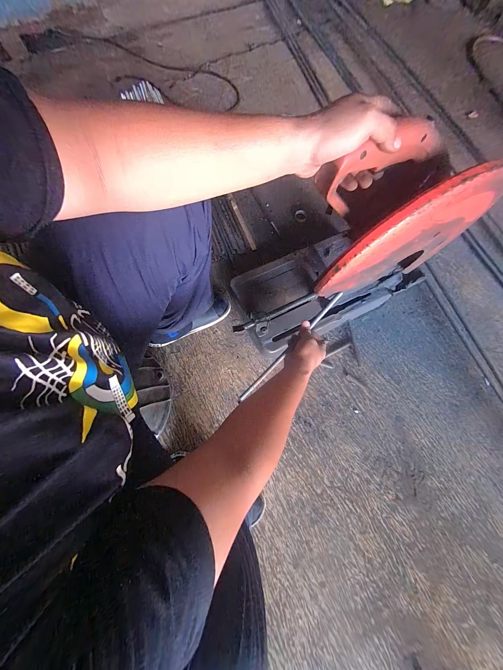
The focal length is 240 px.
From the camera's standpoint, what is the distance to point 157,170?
248 millimetres

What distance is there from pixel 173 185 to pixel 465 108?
1.50m

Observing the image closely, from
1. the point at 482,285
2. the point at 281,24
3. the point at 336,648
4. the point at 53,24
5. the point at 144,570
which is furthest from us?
the point at 281,24

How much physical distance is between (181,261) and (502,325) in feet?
3.27

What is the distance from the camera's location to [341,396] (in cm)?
69.1

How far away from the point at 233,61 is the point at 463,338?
59.30 inches

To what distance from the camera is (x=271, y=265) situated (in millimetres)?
719

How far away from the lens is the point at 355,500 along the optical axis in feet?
2.02

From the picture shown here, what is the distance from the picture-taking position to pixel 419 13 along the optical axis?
121.8 centimetres

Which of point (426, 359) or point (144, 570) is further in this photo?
point (426, 359)

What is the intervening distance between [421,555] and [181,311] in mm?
841

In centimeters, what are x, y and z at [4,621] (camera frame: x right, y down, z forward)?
(-10.9, 12.6, 10.5)

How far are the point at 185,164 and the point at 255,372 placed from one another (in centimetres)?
54.0

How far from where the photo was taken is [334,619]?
0.56 meters

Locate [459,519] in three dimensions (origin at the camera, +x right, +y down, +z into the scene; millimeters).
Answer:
(534, 474, 612)

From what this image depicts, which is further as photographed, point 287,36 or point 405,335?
point 287,36

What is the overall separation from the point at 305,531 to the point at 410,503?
286 mm

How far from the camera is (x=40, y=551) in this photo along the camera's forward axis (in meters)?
0.13

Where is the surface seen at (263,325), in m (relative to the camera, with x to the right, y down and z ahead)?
(0.034, -0.025, 0.644)

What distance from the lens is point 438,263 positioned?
81.9 cm

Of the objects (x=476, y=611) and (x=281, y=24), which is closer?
(x=476, y=611)

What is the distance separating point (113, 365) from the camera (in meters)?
0.26

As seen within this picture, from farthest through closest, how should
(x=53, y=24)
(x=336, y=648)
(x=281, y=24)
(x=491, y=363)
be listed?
(x=281, y=24) → (x=53, y=24) → (x=491, y=363) → (x=336, y=648)
